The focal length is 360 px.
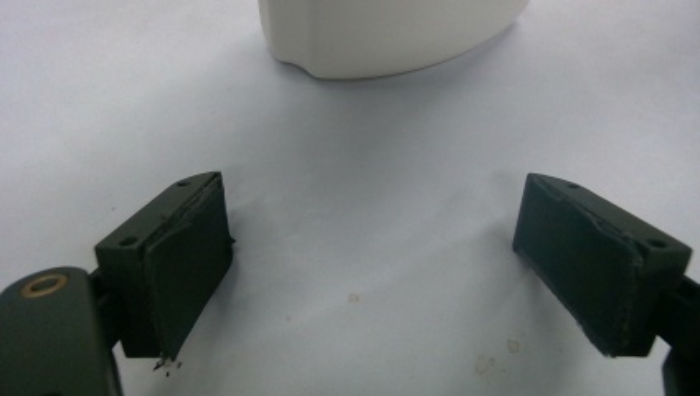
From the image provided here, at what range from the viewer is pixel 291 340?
0.092 m

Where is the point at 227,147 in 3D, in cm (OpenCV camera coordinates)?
(-3.9, -1.6, 11.5)

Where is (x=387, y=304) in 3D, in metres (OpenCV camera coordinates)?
(0.010, 0.028, 0.096)

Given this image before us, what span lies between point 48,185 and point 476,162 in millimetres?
132

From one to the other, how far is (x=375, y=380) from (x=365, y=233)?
0.038 meters

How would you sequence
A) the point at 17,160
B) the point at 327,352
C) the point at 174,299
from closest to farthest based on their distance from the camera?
the point at 174,299 → the point at 327,352 → the point at 17,160

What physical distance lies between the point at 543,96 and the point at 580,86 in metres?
0.015

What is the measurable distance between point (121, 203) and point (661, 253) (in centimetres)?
12.9

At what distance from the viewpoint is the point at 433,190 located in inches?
4.33

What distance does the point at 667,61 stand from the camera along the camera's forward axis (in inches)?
5.25

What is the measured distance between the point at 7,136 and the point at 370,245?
121 mm

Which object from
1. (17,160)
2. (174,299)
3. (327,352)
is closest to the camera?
(174,299)

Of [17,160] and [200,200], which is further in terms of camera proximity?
[17,160]

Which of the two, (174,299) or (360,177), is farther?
(360,177)

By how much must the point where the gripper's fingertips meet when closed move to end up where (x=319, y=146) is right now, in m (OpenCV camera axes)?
(-0.019, -0.024, 0.002)

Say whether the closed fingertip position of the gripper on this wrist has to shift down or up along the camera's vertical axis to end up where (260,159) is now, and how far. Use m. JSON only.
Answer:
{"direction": "up", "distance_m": 0.020}

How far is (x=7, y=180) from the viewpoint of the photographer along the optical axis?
0.108 m

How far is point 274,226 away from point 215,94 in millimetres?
54

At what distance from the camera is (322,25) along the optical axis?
0.106 metres

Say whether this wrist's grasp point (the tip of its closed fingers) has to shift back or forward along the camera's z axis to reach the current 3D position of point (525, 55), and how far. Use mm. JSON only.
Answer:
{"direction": "forward", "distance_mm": 20}

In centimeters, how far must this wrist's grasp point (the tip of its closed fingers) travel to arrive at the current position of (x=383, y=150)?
2.3

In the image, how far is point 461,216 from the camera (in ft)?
0.350

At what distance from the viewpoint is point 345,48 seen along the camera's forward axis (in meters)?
0.114

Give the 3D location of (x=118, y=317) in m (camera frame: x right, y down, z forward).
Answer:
(-0.039, 0.020, 0.060)

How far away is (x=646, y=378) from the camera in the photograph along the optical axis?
8.4 centimetres

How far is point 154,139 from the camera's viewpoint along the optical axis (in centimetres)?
11.5

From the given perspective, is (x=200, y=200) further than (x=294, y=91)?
No
